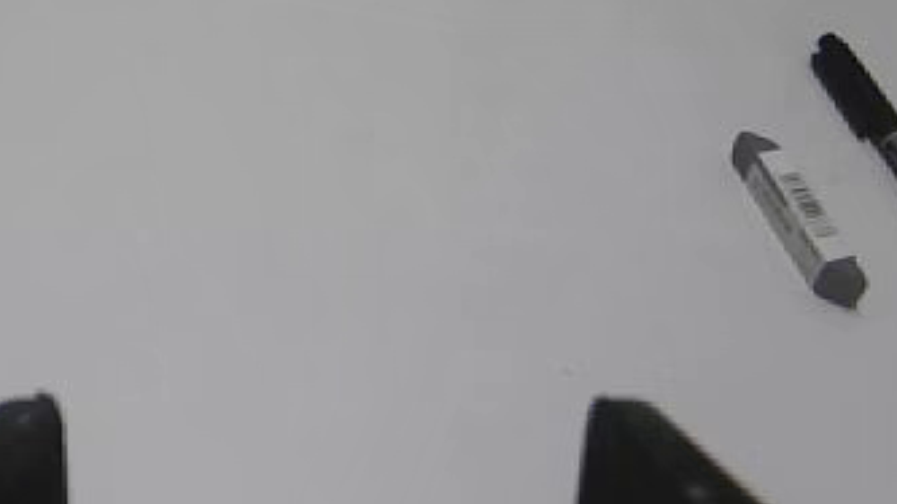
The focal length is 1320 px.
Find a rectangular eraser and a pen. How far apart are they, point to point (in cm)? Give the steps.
Rectangular eraser: at (801, 219), depth ≈ 41.9 cm
Pen: at (866, 106), depth ≈ 46.1 cm
Offset in the image plane ≈ 5.3 cm
Depth offset = 46.1 − 41.9 = 4.2 cm
Straight-line distance = √(offset in the image plane² + depth offset²) = √(5.3² + 4.2²) = 6.8 cm
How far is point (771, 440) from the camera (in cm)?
38.4
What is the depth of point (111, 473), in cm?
37.4
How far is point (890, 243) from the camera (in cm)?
43.1
